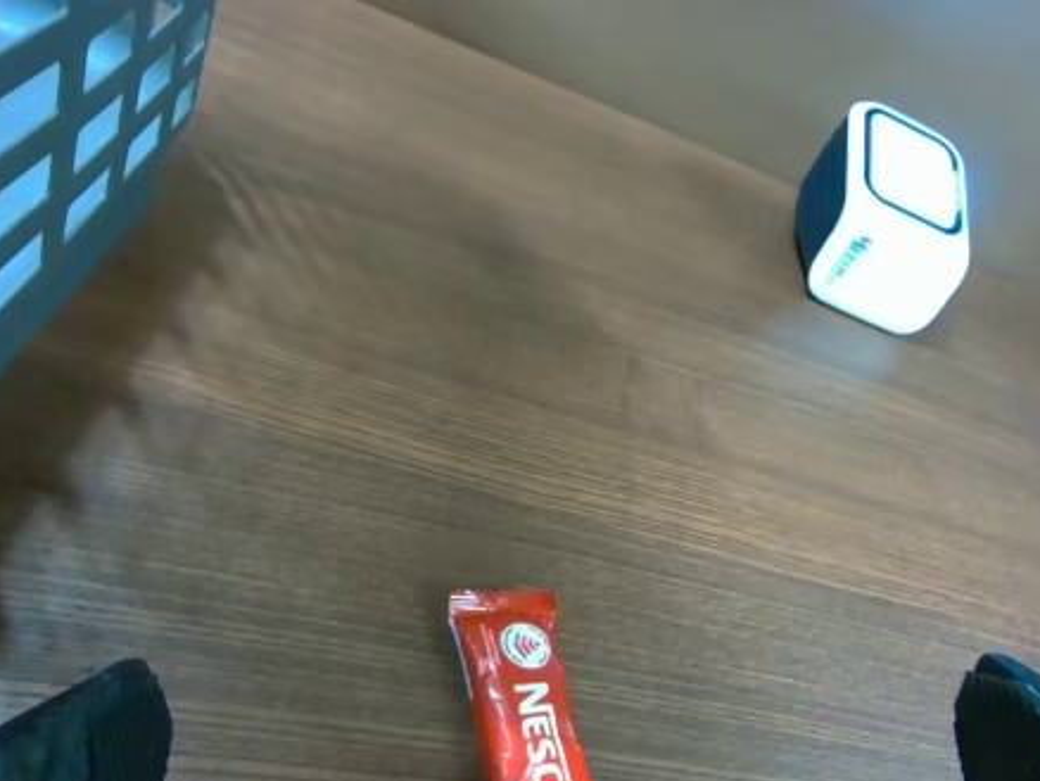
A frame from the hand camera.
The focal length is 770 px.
Depth to the red Nescafe stick, please. -> about 7.9 inches
Planning a pinch grasp: is the scanner narrower than the 2 inches finger gap? -> no
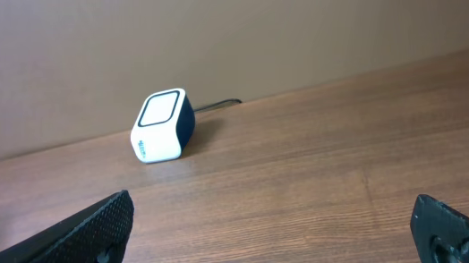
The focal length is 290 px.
Depth to the scanner, please. -> about 19.3 inches
